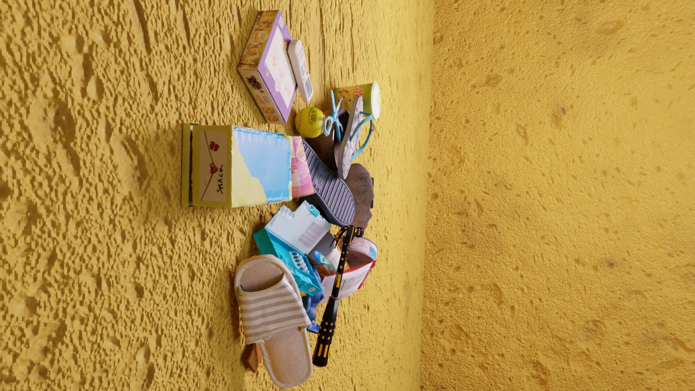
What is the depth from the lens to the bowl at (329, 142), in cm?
116.9
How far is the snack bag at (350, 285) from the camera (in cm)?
118.6
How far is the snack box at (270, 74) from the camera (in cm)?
90.2
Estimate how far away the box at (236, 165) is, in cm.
78.0
